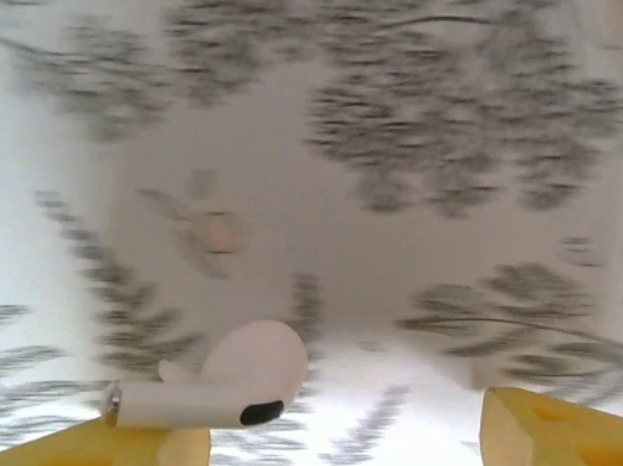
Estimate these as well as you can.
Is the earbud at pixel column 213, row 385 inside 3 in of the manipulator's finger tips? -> yep
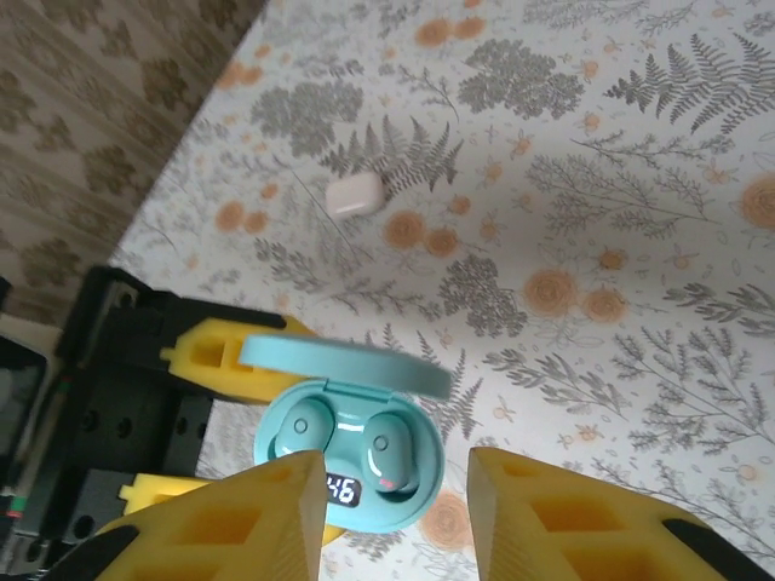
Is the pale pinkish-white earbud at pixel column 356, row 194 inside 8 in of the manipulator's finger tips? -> nope
